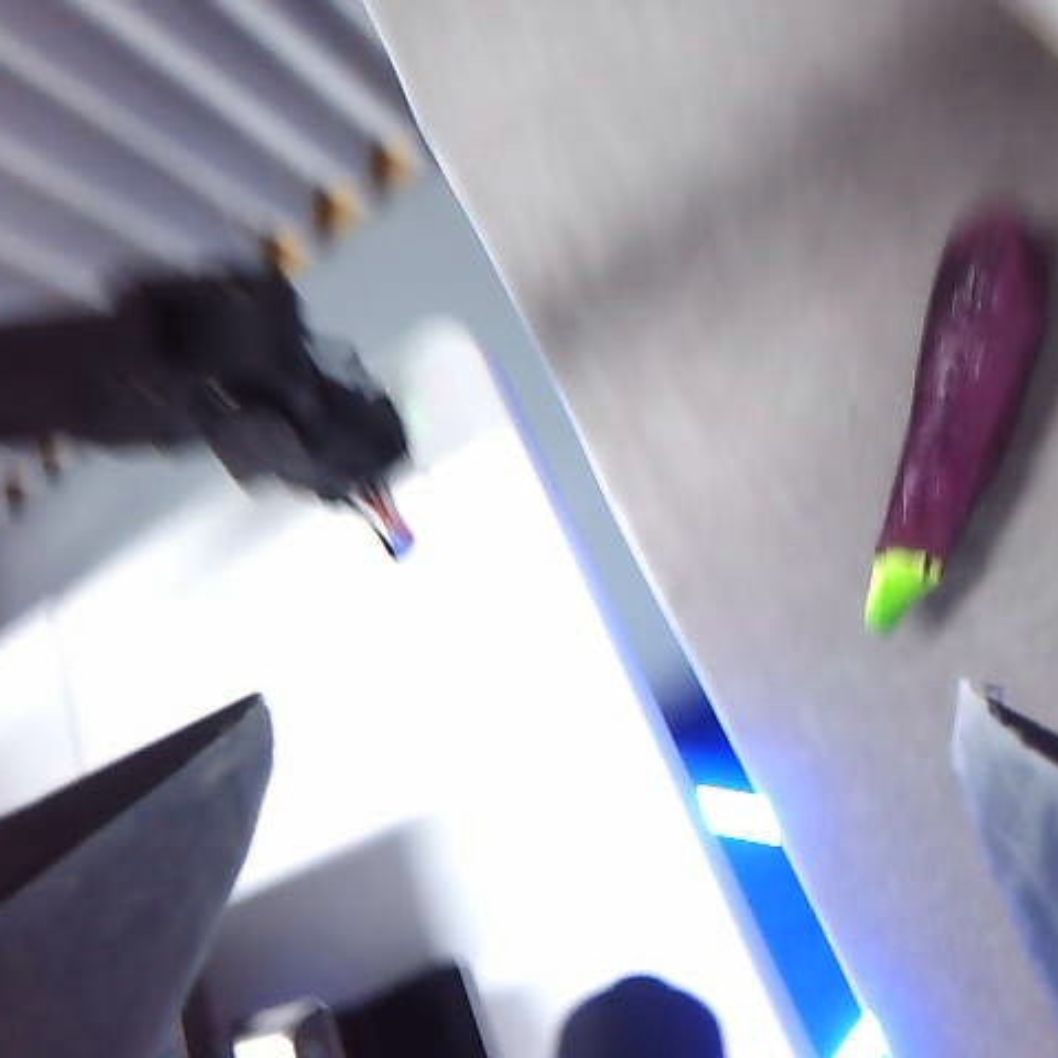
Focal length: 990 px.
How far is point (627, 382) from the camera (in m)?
0.473
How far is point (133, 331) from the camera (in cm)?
39.0
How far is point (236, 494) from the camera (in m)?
0.575
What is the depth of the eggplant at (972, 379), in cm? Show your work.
Physical size ≈ 15.0 cm
Edges: (927, 594), (1009, 210)
Apparent size = √((1009 - 927)² + (594 - 210)²) = 393 px
Distance = focal length × physical size / apparent size = 990 × 15.0 / 393 = 37.8 cm
